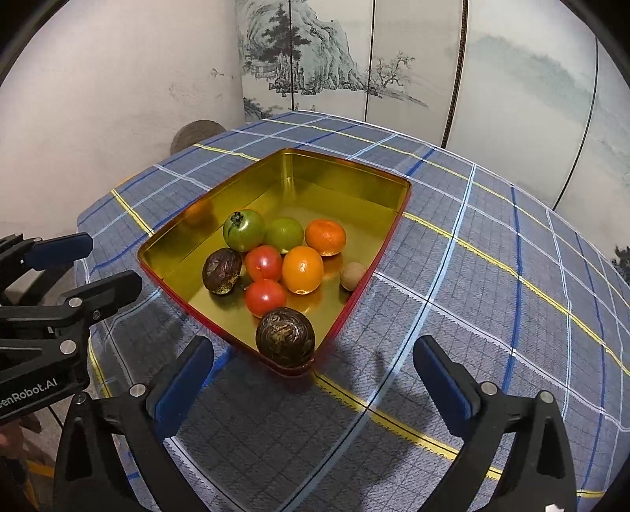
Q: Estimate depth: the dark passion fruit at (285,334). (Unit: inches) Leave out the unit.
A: 5.8
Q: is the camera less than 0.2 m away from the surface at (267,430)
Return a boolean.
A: true
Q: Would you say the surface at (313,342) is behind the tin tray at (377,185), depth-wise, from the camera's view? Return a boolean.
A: false
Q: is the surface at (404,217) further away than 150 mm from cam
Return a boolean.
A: true
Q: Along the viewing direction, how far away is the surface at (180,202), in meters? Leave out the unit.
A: 0.306
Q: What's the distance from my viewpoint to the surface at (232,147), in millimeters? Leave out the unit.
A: 435
